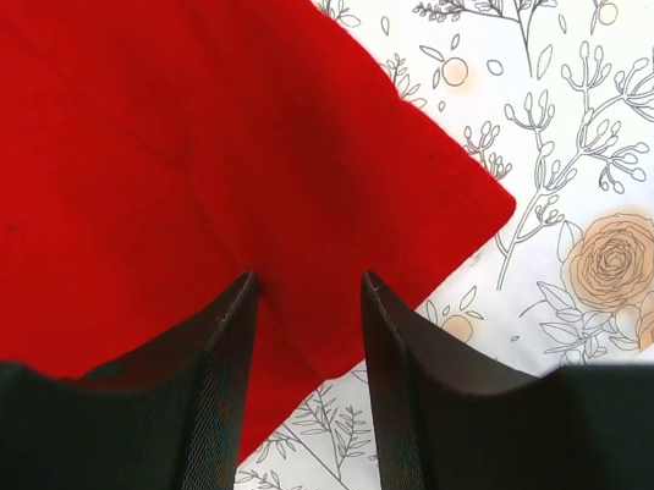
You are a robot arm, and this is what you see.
Moving the red cloth at pixel column 153, row 127 the least distance sideways to touch a side border, which border, left or right, would it touch?
Answer:
left
Moving sideways at a steady speed, the red cloth at pixel column 153, row 127 would exit the picture quickest by heading which way, left or right?
Answer:
left
